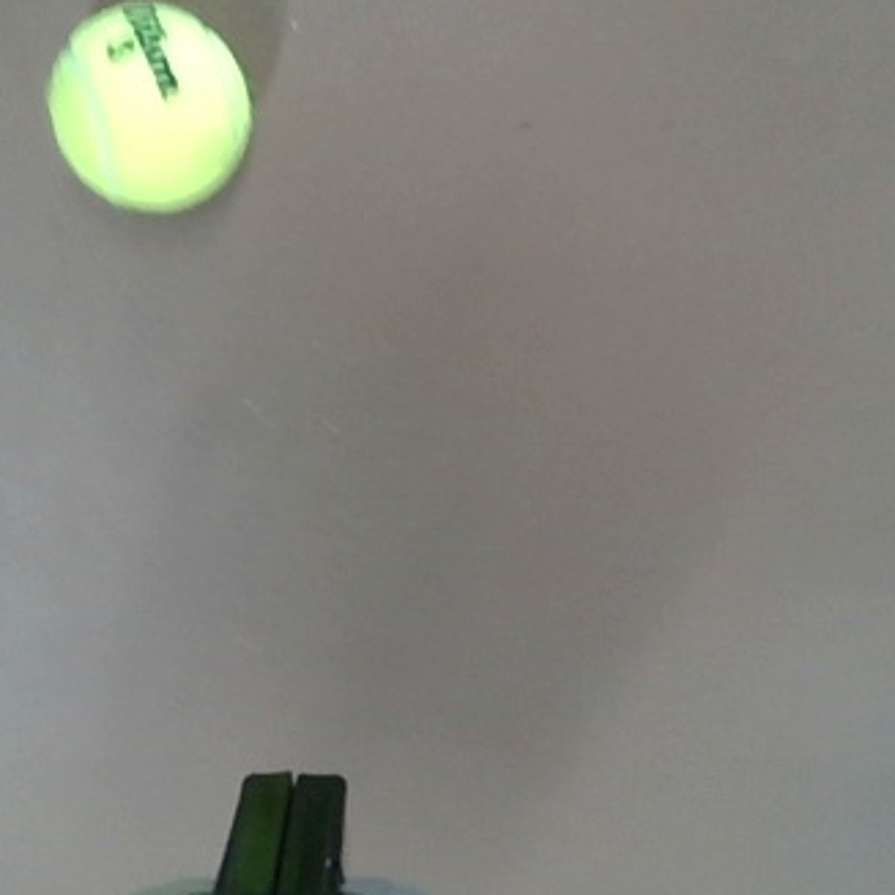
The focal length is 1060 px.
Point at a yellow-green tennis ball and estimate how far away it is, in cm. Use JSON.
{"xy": [149, 97], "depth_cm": 34.6}
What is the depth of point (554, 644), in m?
0.541
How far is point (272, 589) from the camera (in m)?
0.510
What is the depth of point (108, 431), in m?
0.463
